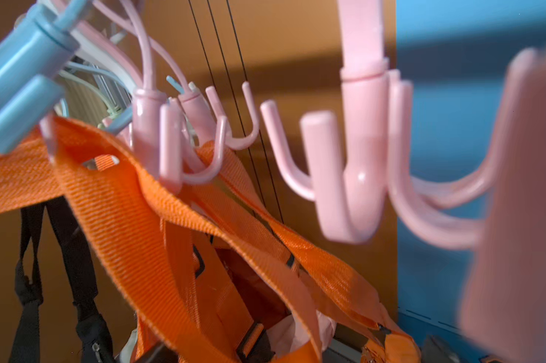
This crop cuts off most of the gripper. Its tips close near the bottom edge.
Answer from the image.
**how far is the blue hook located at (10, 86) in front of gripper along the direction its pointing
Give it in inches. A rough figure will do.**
1 inch

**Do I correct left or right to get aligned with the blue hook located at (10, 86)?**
left

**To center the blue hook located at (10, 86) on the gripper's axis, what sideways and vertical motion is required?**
left: 3.7 inches / up: 3.3 inches

